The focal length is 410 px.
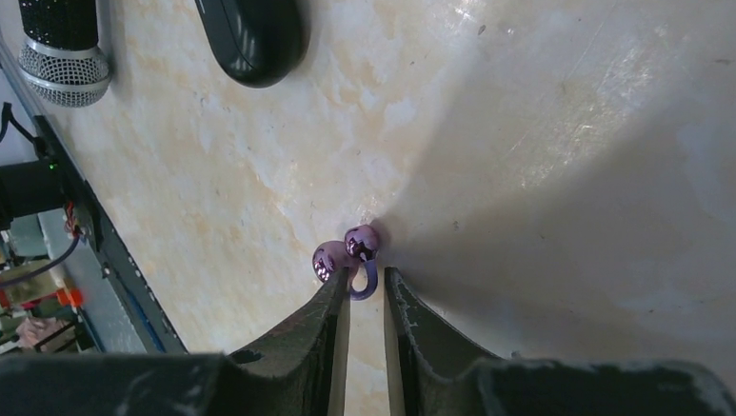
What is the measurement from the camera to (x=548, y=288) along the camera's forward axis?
10.8cm

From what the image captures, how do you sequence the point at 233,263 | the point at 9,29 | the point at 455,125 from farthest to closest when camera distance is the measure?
the point at 9,29 → the point at 233,263 → the point at 455,125

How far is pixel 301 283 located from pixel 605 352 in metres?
0.14

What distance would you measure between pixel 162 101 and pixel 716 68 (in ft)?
0.88

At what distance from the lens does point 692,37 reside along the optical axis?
0.07 m

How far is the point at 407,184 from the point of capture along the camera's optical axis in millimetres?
134

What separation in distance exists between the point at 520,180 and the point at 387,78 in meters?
0.05

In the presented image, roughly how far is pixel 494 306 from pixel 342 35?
0.323 ft

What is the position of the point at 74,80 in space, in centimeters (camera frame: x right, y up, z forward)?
(-19.4, 8.4, 27.7)

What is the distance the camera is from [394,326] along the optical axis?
9.5 centimetres

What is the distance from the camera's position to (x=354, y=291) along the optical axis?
154mm

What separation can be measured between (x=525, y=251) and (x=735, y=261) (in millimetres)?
44

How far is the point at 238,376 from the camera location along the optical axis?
3.6 cm

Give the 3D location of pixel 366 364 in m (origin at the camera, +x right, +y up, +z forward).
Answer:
(-0.001, -0.069, 0.181)

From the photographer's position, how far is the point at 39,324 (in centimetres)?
284.2

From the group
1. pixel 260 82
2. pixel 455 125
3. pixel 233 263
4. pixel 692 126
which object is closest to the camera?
pixel 692 126

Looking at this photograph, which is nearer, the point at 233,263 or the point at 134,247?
the point at 233,263

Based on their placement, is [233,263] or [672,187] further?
[233,263]

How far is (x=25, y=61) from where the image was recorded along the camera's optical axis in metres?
0.27

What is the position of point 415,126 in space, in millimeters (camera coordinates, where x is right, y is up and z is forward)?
(14, 25, 125)

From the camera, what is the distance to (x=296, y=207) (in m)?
0.18

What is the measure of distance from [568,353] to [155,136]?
0.28m

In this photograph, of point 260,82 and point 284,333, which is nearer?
point 284,333
